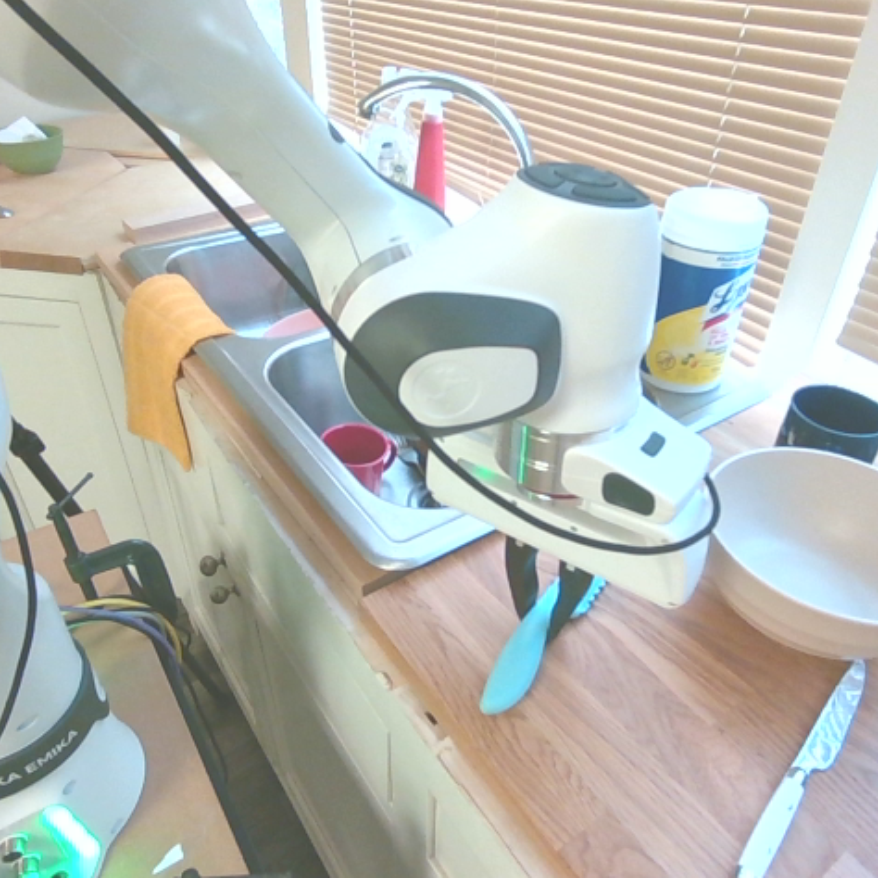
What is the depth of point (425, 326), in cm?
34.4
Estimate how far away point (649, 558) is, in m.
0.447
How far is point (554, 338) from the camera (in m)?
0.361
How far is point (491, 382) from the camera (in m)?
0.361
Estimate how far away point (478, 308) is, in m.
0.348
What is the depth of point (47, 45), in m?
0.250
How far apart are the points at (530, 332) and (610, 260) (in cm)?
5.3
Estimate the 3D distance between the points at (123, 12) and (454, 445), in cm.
32.7
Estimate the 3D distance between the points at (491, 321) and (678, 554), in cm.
18.6
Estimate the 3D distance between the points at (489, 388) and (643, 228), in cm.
10.7
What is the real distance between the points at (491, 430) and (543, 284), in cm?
15.6
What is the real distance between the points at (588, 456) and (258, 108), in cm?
25.6
